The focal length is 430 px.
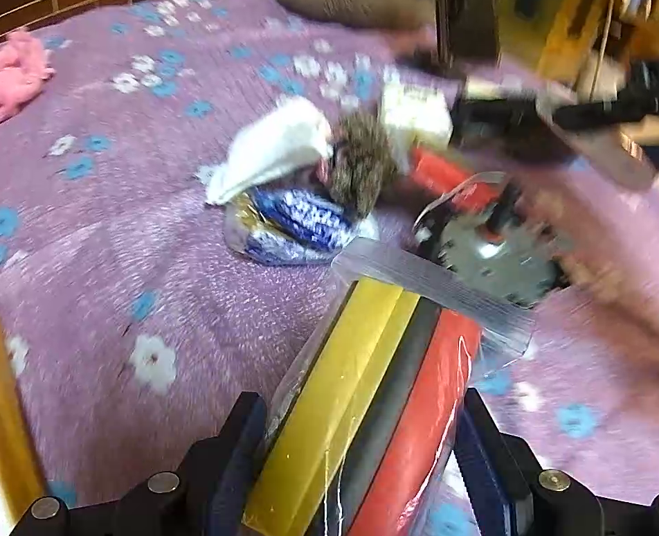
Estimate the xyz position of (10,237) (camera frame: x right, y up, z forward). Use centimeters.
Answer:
(-21.6, 2.4, 22.9)

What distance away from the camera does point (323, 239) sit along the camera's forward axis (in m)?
0.24

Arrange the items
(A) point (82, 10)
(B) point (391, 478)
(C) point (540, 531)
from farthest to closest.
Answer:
(A) point (82, 10) → (B) point (391, 478) → (C) point (540, 531)

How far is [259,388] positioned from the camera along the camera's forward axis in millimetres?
190

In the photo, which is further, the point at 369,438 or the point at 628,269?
the point at 628,269

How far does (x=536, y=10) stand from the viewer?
5.682ft

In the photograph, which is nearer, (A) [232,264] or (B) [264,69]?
(A) [232,264]

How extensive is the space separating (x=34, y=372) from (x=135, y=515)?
6.41 inches

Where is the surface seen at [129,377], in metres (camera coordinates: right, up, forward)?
(-0.096, -0.051, 0.184)

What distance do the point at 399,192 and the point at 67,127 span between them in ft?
0.95

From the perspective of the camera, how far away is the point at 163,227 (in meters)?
0.24

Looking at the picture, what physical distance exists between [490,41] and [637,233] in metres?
0.23

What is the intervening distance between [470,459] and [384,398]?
27 mm

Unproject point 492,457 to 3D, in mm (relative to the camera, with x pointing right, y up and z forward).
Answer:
(36, -42, 83)

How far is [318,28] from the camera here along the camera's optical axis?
0.48 m

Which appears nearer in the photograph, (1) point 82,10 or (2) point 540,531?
(2) point 540,531

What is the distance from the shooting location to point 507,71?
18.78 inches

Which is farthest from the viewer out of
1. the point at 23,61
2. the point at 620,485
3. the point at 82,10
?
the point at 82,10

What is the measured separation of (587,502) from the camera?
0.06 m

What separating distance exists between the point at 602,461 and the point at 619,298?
12.5 centimetres

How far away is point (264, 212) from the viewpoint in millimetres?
237

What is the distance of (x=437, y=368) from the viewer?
0.10m

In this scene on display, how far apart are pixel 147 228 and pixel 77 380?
10.2 cm
